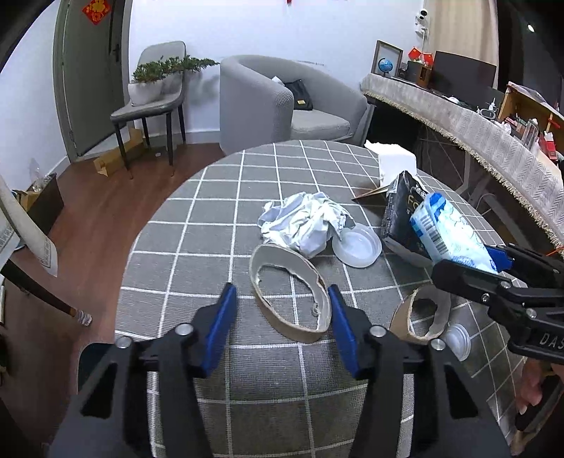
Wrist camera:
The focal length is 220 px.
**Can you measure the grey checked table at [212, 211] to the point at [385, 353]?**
6.5 inches

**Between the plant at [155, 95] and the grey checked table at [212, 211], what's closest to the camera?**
the grey checked table

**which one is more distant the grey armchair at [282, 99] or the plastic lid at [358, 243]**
the grey armchair

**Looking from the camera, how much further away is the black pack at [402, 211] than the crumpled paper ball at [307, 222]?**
0.9 inches

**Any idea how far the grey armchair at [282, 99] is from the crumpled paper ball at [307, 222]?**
27.5 inches

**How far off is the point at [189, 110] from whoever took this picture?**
50.4 inches

